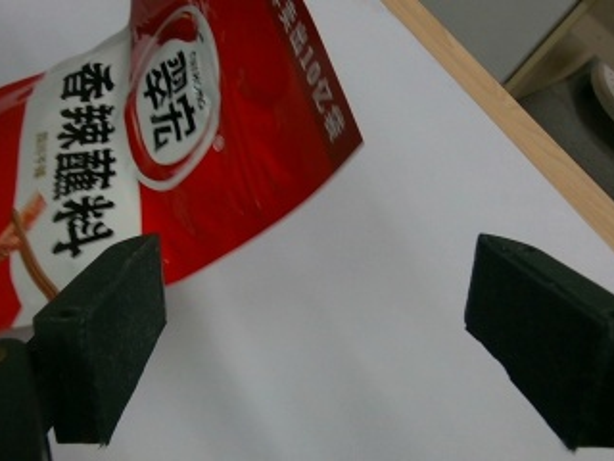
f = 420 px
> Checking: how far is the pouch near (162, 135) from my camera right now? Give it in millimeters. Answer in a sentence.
The pouch near (162, 135) sits 164 mm from the camera.
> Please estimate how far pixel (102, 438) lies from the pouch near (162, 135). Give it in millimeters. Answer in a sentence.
The segment joining pixel (102, 438) and the pouch near (162, 135) has a length of 124 mm.
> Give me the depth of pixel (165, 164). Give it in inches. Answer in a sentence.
The estimated depth of pixel (165, 164) from the camera is 6 in.
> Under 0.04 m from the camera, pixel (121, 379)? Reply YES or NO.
NO.
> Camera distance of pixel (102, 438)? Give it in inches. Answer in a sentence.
In this image, the depth of pixel (102, 438) is roughly 3 in.
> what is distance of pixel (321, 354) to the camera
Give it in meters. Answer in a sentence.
The distance from the camera to pixel (321, 354) is 0.24 m.
